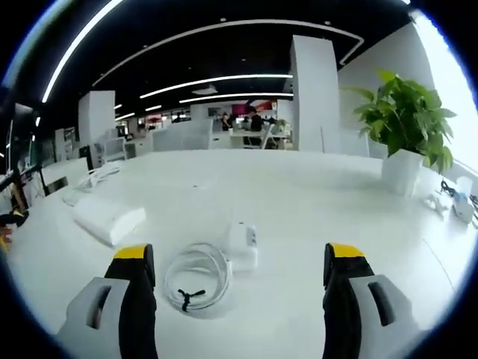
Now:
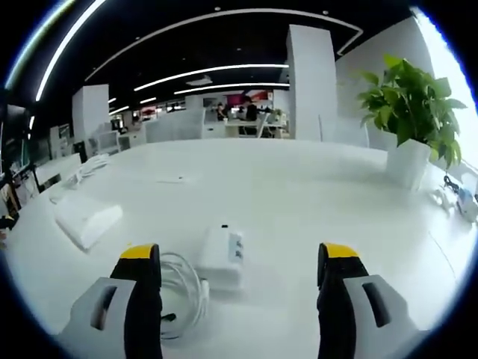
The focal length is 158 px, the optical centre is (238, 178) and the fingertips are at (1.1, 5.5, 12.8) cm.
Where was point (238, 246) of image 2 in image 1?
[253, 236]
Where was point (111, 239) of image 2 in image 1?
[136, 237]
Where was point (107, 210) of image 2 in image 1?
[133, 212]
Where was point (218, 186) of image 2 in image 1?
[231, 193]
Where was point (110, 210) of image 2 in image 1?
[136, 212]
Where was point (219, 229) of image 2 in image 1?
[238, 224]
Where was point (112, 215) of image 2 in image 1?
[138, 216]
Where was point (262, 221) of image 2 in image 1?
[270, 221]
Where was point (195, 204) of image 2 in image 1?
[212, 207]
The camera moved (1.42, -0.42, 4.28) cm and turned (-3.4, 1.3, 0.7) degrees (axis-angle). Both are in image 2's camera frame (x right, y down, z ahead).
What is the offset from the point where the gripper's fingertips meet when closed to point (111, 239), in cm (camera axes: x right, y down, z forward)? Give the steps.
Match in image 1: (136, 237)
Lens distortion: too large to triangulate
Estimated depth ≈ 15.1 cm
Right of the camera ≈ -17.2 cm
Down from the camera ≈ 8.2 cm
From the fingertips = (right, down, depth) − fingertips = (-17.2, 8.2, 15.1) − (1.1, 5.5, 12.8) = (-18.3, 2.7, 2.3) cm
Between the fingers? no
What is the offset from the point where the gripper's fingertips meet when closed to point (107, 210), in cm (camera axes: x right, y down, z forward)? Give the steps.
Match in image 1: (133, 212)
Lens distortion: too large to triangulate
Estimated depth ≈ 16.8 cm
Right of the camera ≈ -19.2 cm
Down from the camera ≈ 4.6 cm
From the fingertips = (right, down, depth) − fingertips = (-19.2, 4.6, 16.8) − (1.1, 5.5, 12.8) = (-20.3, -0.9, 4.0) cm
Between the fingers? no
